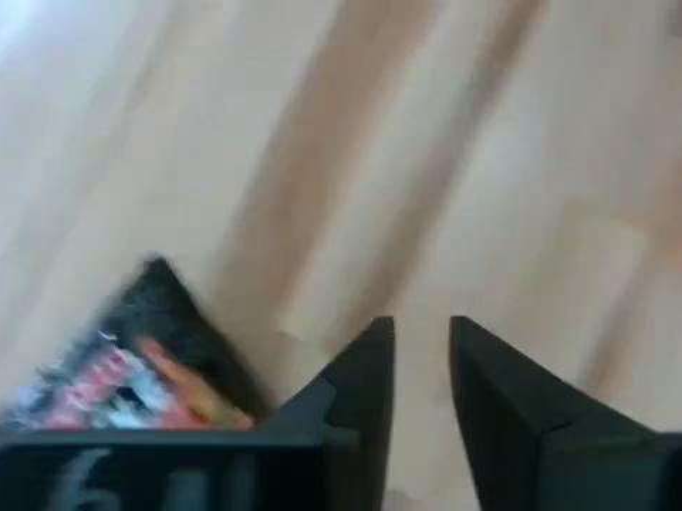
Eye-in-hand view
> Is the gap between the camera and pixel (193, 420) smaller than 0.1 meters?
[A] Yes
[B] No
[B] No
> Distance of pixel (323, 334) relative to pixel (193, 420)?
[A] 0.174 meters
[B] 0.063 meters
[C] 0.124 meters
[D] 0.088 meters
[B] 0.063 meters
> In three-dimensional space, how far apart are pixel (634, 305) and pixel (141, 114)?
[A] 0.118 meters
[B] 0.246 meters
[B] 0.246 meters
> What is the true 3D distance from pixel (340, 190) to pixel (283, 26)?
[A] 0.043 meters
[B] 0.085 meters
[B] 0.085 meters
